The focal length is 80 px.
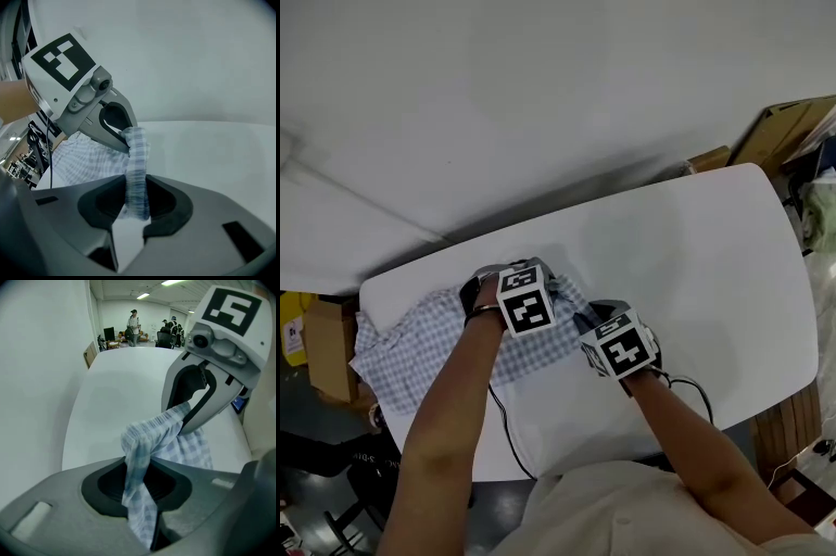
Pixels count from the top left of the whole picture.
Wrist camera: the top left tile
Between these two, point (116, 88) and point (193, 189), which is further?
point (116, 88)

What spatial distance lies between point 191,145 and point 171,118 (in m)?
0.217

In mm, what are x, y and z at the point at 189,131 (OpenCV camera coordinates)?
(147, -19, 207)

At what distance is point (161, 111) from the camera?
0.352m

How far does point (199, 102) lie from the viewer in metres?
0.267

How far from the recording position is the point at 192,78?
21.9 centimetres

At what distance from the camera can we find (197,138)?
18.2 cm

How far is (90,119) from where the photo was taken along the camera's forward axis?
9.7 cm

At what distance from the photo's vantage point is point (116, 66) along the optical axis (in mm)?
263

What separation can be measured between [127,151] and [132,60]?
331 millimetres

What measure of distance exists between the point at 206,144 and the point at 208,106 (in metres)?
0.221

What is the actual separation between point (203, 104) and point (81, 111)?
39.7 cm

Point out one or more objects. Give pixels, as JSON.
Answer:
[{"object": "cloth", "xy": [137, 156]}]

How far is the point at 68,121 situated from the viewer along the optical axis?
78mm

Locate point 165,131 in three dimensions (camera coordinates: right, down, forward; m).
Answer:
(0.085, -0.019, 0.241)

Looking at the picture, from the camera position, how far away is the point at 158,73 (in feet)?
0.812

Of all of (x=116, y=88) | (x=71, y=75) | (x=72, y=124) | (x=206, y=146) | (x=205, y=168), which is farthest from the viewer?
(x=116, y=88)
